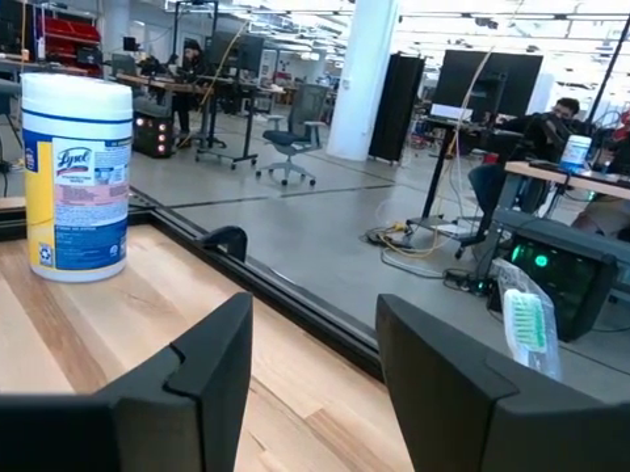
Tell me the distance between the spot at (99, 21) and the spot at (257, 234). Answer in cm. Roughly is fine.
424
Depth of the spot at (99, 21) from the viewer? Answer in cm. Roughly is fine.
530
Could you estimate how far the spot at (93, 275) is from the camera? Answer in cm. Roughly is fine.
45
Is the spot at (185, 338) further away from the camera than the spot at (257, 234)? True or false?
False
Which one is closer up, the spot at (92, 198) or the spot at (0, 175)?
spot at (92, 198)
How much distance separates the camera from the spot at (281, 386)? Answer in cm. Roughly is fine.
37
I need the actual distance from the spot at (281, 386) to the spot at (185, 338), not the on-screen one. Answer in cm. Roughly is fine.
31
